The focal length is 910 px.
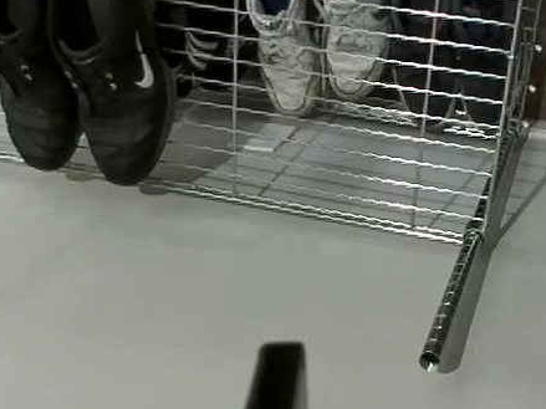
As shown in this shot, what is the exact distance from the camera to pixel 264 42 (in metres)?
1.500

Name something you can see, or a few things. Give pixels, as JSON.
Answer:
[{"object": "wire shelf", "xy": [333, 183]}]

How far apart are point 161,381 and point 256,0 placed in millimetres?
771

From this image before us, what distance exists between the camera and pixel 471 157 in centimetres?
144.2

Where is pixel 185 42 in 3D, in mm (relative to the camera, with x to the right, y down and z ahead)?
(-134, -255, 1520)

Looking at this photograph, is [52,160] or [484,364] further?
[52,160]

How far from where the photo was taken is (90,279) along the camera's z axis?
42.03 inches

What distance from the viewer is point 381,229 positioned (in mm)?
1187

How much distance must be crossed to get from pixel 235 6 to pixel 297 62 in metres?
0.132

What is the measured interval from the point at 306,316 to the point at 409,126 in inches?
23.95

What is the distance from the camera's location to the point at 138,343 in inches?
37.11

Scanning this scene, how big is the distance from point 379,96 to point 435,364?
69.0 cm

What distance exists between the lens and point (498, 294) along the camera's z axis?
1.041m

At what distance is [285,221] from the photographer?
3.964ft

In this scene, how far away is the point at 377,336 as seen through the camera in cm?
96.3

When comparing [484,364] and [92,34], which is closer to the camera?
[484,364]

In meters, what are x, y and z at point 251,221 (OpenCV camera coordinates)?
(-0.026, 0.024, 1.207)
